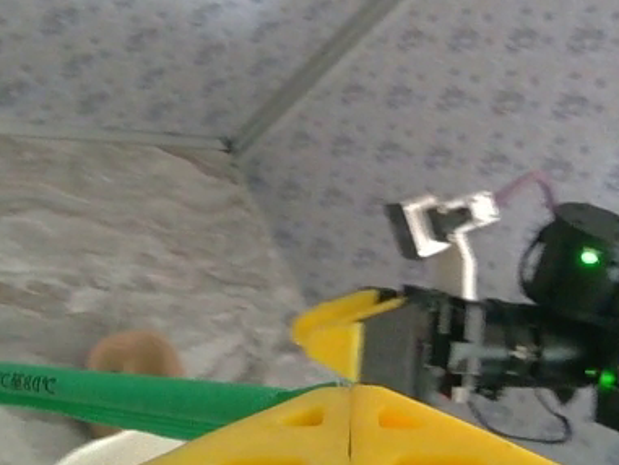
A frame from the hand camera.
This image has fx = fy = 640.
Is it the spot at (592,34) or the spot at (545,327) that's closer to the camera?
A) the spot at (545,327)
B) the spot at (592,34)
A) the spot at (545,327)
Is it the spot at (536,314) or the spot at (499,420) that's closer to the camera?
A) the spot at (536,314)
B) the spot at (499,420)
A) the spot at (536,314)
How far from the camera would you say the spot at (104,241) is?
A) 81.6 centimetres
B) 47.2 centimetres
A) 81.6 centimetres
How far back from the lens is the spot at (199,296)?
A) 87.4 centimetres
B) 51.8 centimetres
C) 249.6 centimetres
D) 147.7 centimetres
A) 87.4 centimetres
In three-dimensional space, how far apart are the spot at (124,20) and the spot at (104,241)?
A) 6.3 centimetres
B) 13.1 centimetres
C) 3.0 centimetres
D) 27.5 centimetres
D) 27.5 centimetres
